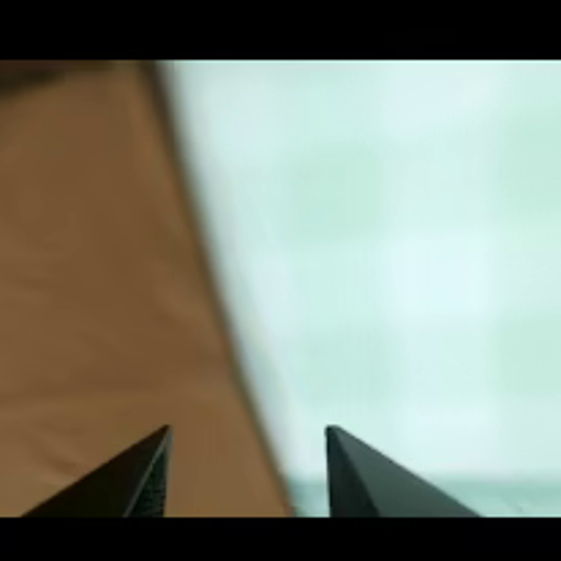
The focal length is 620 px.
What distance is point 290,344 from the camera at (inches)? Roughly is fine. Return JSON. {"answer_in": 11}
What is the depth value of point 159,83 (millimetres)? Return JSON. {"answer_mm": 257}
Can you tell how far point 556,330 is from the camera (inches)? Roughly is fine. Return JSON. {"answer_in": 10}
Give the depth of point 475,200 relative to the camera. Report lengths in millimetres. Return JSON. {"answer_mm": 237}
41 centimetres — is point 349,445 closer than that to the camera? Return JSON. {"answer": true}
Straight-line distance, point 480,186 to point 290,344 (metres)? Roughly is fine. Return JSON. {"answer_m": 0.11}
